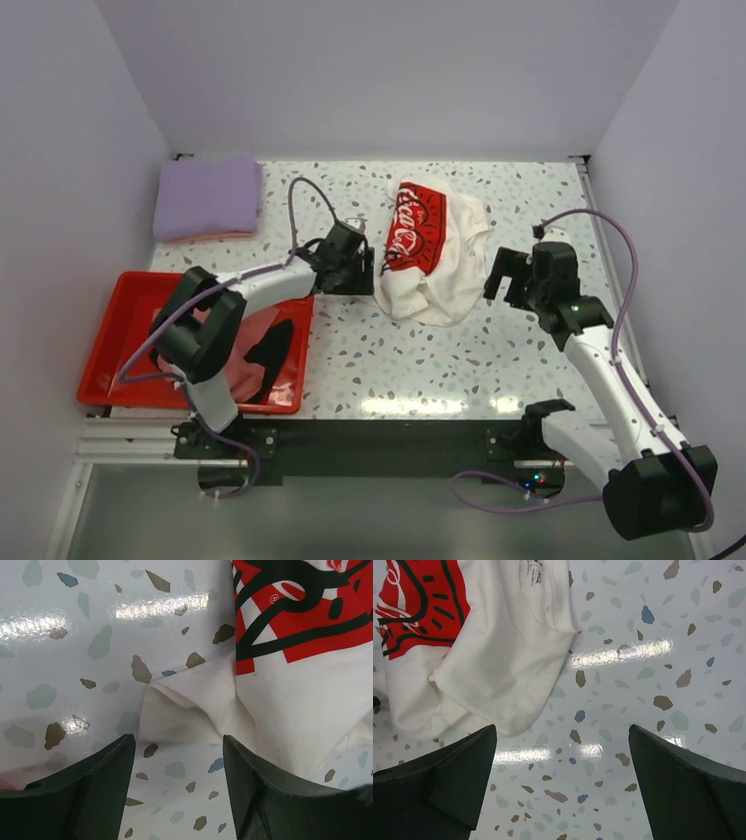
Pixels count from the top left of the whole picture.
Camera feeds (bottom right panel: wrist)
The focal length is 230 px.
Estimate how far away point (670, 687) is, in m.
0.26
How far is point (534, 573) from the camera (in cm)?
27.2
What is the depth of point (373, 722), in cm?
34.7
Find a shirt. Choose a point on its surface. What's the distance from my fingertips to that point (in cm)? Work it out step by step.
Where the fingertips would meet: pixel (562, 731), depth ≈ 14.9 cm
Shirt: pixel (501, 665), depth ≈ 27.6 cm
Forward = object depth − fingertip depth = 27.6 − 14.9 = 12.7 cm
Right of the fingertips ≈ -7.4 cm
Down from the fingertips ≈ -6.3 cm
Distance = √(forward² + right² + down²) = √(12.7² + (-7.4)² + (-6.3)²) = 16.0 cm
